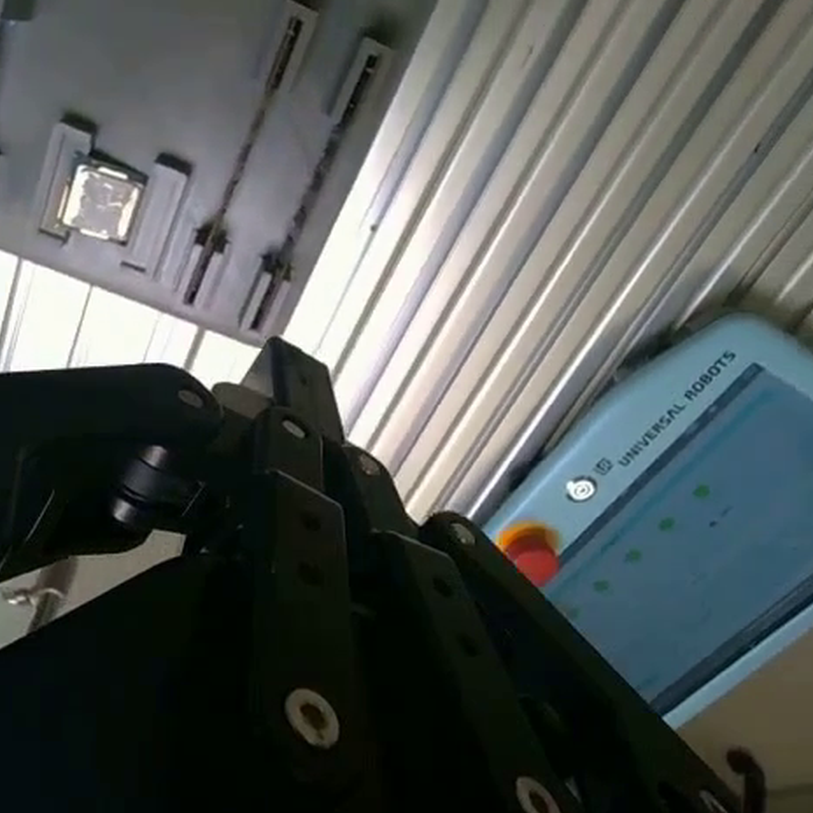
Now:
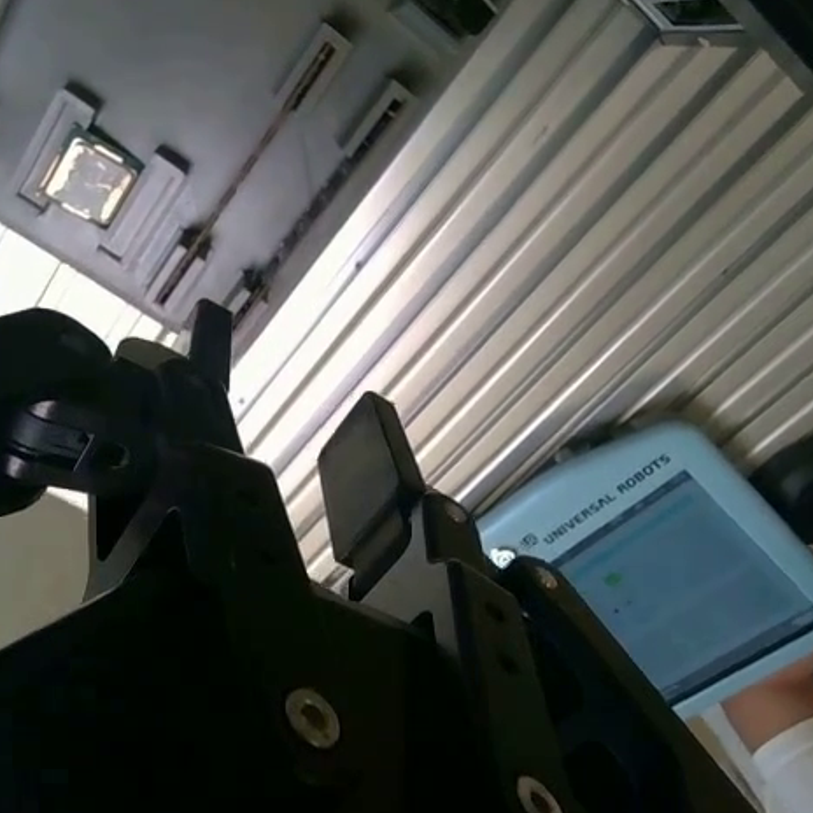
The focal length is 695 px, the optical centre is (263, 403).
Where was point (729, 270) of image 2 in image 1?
[761, 145]
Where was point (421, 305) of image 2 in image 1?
[445, 252]
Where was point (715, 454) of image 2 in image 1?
[786, 341]
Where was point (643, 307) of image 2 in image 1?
[676, 204]
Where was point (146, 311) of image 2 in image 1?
[178, 314]
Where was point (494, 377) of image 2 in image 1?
[535, 308]
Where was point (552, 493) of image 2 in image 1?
[619, 411]
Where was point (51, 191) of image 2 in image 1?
[68, 220]
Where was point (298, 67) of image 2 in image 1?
[272, 47]
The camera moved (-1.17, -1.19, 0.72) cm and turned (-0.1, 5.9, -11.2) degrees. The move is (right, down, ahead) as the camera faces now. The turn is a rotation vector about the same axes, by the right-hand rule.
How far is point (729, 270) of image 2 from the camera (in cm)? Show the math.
Match in image 1: (761, 145)
Lens distortion: small
Corrected for the turn = (761, 145) rotated by (0.1, -5.9, 11.2) degrees = (697, 249)
Parallax in x = 697 - 729 = -32 px
Pixels from centre = 697 - 263 = 434 px
Depth = (focal length * move right - pixels from centre * move ahead) / parallax = (695 * (-1.17) - 434 * 0.72) / (-32) = (-813.15 - 312.48) / (-32) = -1125.63 / (-32) = 35.2 cm
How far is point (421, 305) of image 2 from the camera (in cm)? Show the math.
Match in image 1: (445, 252)
Lens distortion: small
Corrected for the turn = (445, 252) rotated by (0.1, -5.9, 11.2) degrees = (396, 285)
Parallax in x = 396 - 421 = -25 px
Pixels from centre = 396 - 263 = 133 px
Depth = (focal length * move right - pixels from centre * move ahead) / parallax = (695 * (-1.17) - 133 * 0.72) / (-25) = (-813.15 - 95.76) / (-25) = -908.91 / (-25) = 36.4 cm
